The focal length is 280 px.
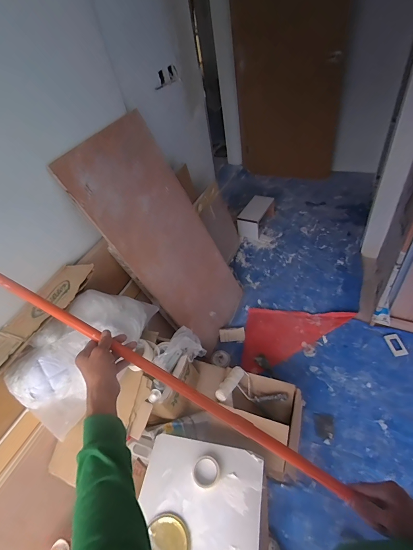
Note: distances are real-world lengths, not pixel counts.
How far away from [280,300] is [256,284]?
0.678 ft

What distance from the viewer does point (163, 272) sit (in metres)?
1.461

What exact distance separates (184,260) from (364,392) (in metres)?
1.173

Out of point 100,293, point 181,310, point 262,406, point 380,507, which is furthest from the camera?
point 181,310

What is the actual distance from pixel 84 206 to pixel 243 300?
1.213 meters

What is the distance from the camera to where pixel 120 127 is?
1221mm

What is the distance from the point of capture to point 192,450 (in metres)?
1.049

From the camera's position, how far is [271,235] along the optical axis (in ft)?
7.841

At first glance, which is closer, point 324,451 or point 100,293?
point 100,293

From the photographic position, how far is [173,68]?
63.15 inches

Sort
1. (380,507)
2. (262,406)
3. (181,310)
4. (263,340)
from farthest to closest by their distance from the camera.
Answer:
(263,340) > (181,310) > (262,406) > (380,507)

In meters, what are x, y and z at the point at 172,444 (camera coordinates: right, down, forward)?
(-0.126, 0.636, 1.068)

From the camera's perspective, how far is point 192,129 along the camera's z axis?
1.911 meters

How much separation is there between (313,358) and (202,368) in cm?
66.9

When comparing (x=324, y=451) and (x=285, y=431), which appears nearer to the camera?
(x=285, y=431)

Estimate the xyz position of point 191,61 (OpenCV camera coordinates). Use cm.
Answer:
(-8.9, -127.2, 169.7)

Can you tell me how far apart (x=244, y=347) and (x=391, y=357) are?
0.809m

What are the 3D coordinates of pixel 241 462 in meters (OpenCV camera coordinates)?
(0.126, 0.675, 1.022)

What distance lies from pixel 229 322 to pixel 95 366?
4.760 ft

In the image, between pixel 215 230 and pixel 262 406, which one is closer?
pixel 262 406

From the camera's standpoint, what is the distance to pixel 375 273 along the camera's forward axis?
1.953 metres

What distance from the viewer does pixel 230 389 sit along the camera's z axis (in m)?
1.260

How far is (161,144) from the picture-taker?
1.844m
